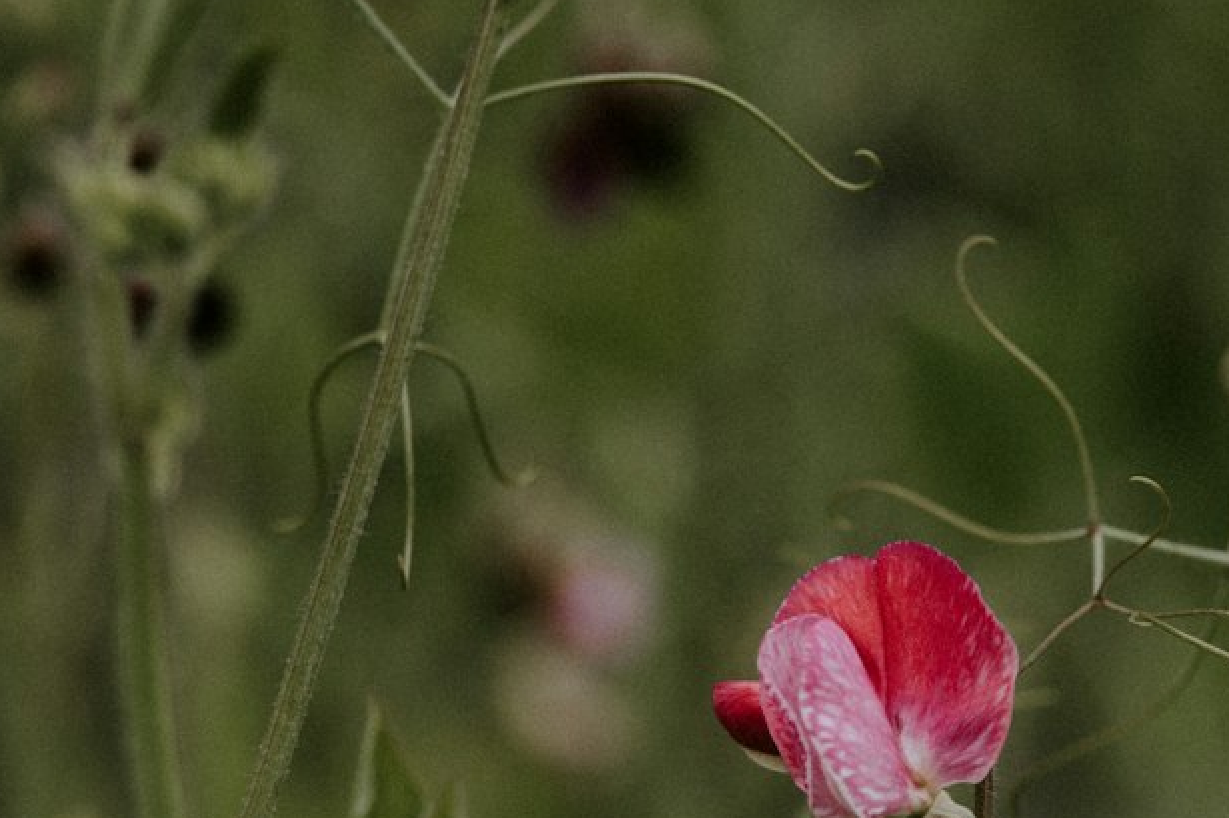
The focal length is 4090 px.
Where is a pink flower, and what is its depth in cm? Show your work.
Position in the image: (879, 687)
Edge pixels: (771, 761), (989, 607)
Span in the image = sqrt((989 - 771)^2 + (761 - 607)^2) = 267 px
Real span: about 2.8 cm
Distance = focal length * real span / span in the image = 4090 * 2.8 / 267 = 42.9 cm
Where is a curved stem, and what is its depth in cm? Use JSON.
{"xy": [427, 253], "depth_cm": 40.2}
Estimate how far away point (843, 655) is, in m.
0.427
